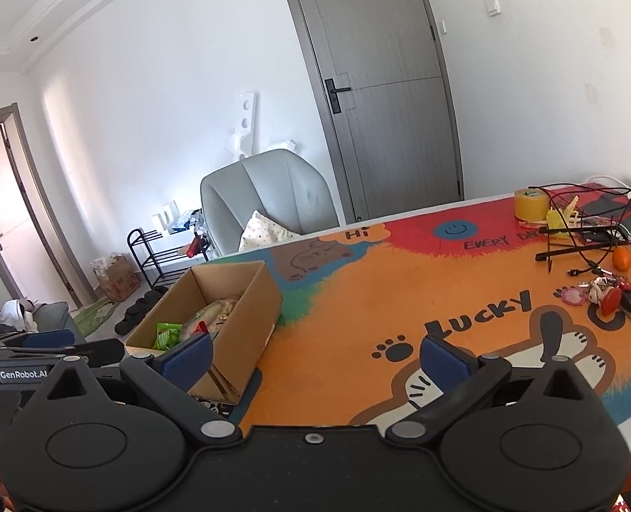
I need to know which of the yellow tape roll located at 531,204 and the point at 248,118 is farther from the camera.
point at 248,118
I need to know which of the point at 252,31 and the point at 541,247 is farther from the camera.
point at 252,31
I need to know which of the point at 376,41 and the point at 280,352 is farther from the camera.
point at 376,41
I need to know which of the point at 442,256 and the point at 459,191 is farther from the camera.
point at 459,191
